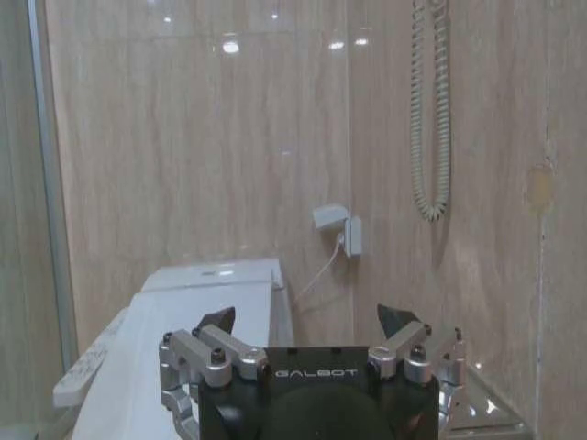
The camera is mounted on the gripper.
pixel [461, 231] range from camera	14.8 in
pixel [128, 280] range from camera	39.5 in
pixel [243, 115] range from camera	40.9 in
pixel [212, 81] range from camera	40.5 in
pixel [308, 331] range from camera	40.0 in
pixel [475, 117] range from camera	13.5 in
